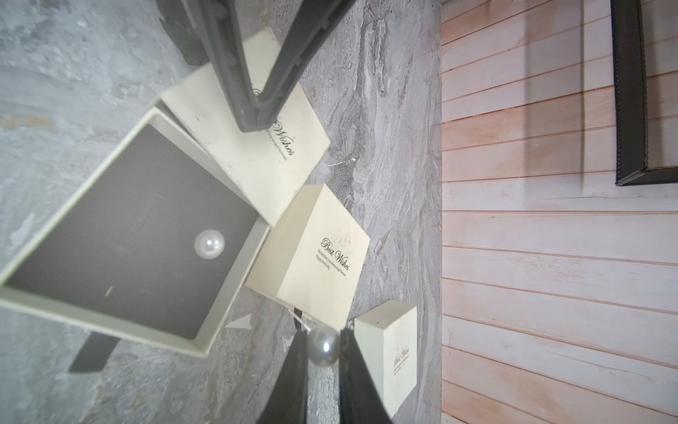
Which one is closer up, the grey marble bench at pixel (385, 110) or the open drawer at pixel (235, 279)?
the open drawer
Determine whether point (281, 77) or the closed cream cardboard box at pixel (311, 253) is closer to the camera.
It's point (281, 77).
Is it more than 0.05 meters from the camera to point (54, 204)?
yes
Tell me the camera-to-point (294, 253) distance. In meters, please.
It's 0.149 meters away.
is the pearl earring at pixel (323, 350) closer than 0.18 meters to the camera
yes
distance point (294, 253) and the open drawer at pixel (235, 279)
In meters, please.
Roughly 0.037 meters in a straight line.
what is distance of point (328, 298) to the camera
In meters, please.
Approximately 0.174 meters.
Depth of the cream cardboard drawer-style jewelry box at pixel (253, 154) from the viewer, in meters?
Maybe 0.130 meters.
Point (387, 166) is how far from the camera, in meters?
Maybe 0.327 meters.
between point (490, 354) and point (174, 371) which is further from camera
Point (490, 354).
